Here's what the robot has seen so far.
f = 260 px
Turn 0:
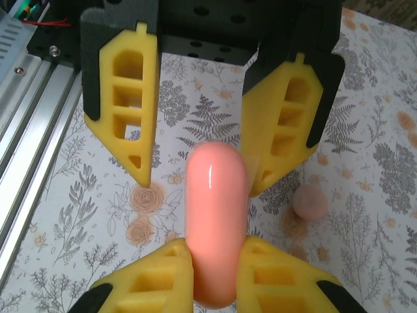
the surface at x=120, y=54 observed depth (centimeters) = 9.0
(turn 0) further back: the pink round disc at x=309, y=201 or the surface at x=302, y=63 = pink round disc at x=309, y=201
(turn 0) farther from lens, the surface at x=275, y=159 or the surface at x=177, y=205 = surface at x=177, y=205
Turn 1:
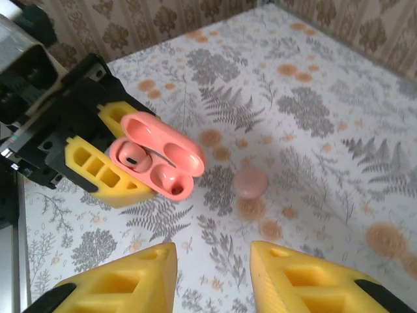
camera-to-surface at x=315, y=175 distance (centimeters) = 38.3
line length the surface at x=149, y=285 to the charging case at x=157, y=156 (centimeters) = 11.2
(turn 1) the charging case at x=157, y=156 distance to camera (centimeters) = 16.8
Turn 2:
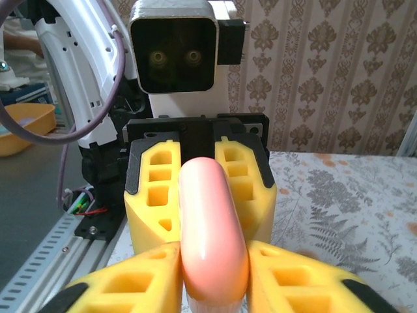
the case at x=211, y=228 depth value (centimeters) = 7.9
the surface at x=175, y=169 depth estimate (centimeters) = 12.2
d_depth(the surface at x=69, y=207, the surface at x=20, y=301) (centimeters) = 16.5
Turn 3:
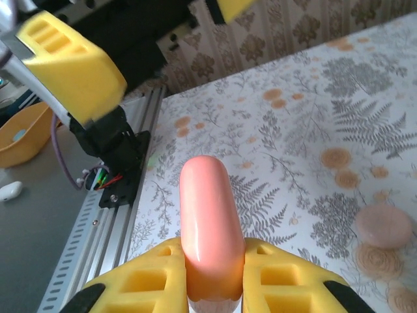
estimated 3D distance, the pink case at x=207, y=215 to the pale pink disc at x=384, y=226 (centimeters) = 25.5
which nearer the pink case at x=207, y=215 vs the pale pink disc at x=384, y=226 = pink case
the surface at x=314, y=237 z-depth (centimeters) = 29.5
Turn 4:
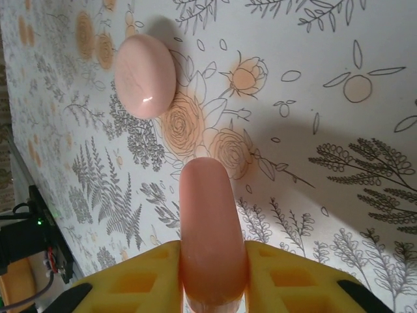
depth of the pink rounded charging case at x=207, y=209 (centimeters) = 8.6
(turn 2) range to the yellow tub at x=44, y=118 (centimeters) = 74.7
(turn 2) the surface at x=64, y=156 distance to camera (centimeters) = 41.6
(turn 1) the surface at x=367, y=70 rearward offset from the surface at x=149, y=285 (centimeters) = 45.0
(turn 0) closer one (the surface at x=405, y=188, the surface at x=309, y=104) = surface at x=309, y=104
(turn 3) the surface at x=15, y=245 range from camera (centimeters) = 47.0
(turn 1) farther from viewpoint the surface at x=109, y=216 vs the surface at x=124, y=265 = surface at x=109, y=216
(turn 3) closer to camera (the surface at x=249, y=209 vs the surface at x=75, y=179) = surface at x=249, y=209
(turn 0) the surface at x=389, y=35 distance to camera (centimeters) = 57.1
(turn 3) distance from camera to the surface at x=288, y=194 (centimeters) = 34.7
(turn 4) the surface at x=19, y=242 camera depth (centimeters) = 40.8
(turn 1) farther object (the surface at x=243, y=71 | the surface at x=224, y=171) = surface at x=243, y=71
